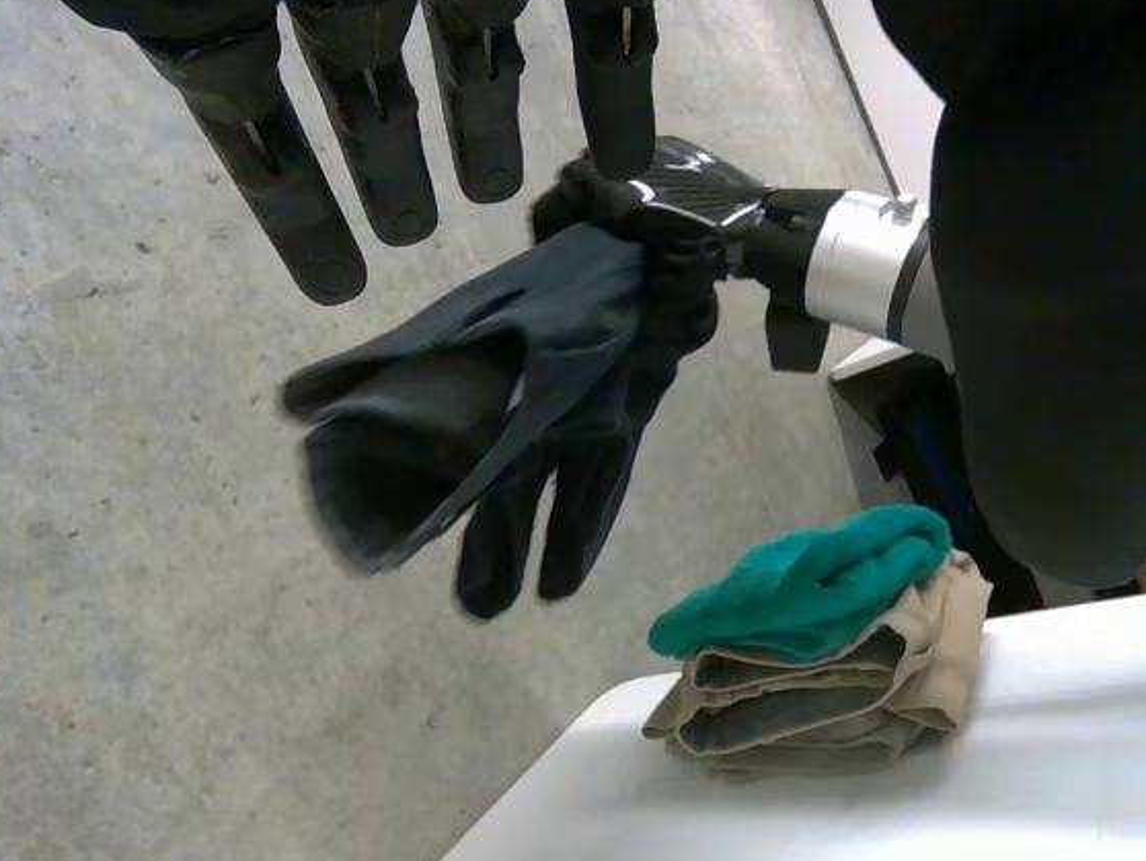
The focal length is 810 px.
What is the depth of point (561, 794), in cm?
74.2
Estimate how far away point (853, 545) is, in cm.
56.2
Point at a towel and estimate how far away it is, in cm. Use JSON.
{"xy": [806, 590], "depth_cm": 54.2}
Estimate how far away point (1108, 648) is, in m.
0.578
